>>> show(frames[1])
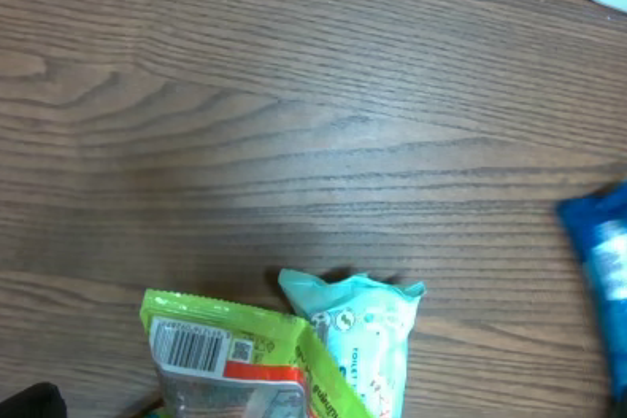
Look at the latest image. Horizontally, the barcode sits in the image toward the left.
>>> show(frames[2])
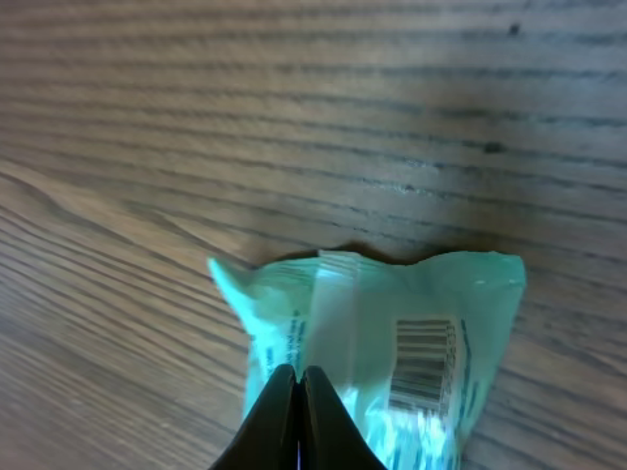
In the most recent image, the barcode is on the right.
